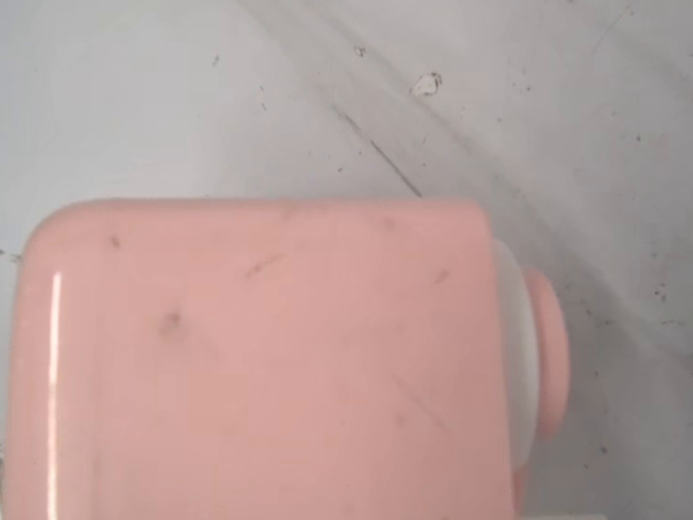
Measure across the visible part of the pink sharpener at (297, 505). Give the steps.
Actual span ≈ 6.4 cm
Endpoints: (2, 505), (517, 505)
Apparent span = 517 - 2 = 515 px
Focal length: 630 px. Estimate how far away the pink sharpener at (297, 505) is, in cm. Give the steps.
Distance from the camera = focal length × actual span / apparent span = 630 × 6.4 / 515 = 7.8 cm
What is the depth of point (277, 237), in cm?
8.3
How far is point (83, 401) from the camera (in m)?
0.08
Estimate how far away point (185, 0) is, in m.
0.18
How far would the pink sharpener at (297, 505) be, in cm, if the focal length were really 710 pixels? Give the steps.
Distance from the camera = focal length × actual span / apparent span = 710 × 6.4 / 515 = 8.8 cm
